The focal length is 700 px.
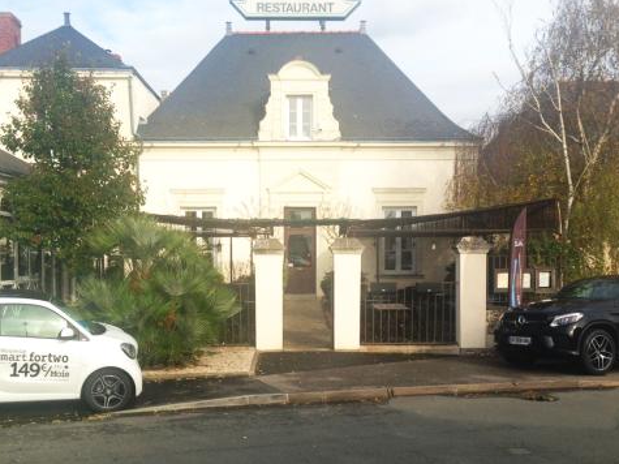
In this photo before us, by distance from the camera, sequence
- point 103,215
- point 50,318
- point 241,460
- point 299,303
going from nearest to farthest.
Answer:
point 241,460 < point 50,318 < point 103,215 < point 299,303

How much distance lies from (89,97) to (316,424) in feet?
27.0

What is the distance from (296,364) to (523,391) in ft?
12.7

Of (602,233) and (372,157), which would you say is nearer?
(602,233)

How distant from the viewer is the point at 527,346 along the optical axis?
38.0 ft

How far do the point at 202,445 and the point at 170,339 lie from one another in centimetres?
450

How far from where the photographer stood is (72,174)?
43.1 ft

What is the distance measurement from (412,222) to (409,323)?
210 centimetres

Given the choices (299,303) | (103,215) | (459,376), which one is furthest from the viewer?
(299,303)

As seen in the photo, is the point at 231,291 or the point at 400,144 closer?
the point at 231,291

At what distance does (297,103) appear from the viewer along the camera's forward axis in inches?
874

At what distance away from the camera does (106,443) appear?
7483 mm

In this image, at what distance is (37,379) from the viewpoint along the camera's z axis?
8932 millimetres

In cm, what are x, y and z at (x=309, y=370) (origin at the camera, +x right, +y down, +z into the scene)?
(0, 230, 1156)

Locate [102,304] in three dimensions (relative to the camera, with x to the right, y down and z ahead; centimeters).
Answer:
(-343, 120, 1160)

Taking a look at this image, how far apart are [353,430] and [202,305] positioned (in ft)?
16.1

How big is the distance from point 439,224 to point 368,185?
16.8ft

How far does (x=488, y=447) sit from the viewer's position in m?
7.10

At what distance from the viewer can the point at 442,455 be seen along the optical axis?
6837mm

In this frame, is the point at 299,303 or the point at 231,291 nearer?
the point at 231,291

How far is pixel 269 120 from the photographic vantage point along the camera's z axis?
2204cm

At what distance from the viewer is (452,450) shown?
7.01 meters

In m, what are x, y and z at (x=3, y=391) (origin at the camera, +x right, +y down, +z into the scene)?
(-3.85, 2.01, 8.86)
